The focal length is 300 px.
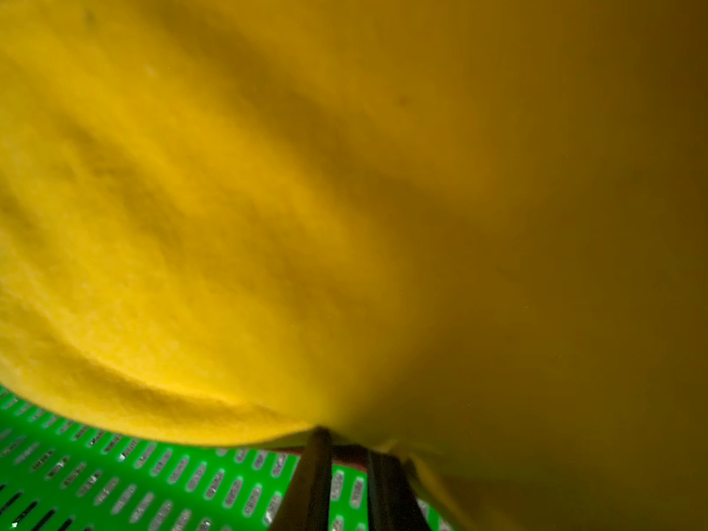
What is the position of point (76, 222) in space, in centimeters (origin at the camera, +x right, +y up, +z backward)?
(-5.8, 0.8, -6.0)

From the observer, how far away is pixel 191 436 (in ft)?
0.269

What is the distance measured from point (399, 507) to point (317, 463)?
0.071ft

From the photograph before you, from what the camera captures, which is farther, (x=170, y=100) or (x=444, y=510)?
(x=444, y=510)

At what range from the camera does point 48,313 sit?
6.8cm

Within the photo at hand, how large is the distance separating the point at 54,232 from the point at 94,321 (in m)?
0.020

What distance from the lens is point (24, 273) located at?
66 mm

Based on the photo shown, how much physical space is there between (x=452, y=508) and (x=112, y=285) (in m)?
0.105

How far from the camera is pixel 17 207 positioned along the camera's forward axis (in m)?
0.063

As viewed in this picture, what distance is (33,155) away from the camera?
0.196ft

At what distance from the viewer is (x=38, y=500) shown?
0.355 feet

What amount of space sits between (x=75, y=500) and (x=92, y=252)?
4.51 inches

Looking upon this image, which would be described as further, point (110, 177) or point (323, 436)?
point (323, 436)

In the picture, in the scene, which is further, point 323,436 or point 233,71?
point 323,436

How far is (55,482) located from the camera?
0.113 m

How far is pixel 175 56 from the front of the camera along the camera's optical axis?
2.03 inches

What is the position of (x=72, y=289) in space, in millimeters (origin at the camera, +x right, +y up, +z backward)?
(-63, -5, -64)

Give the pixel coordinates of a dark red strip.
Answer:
[350,452]
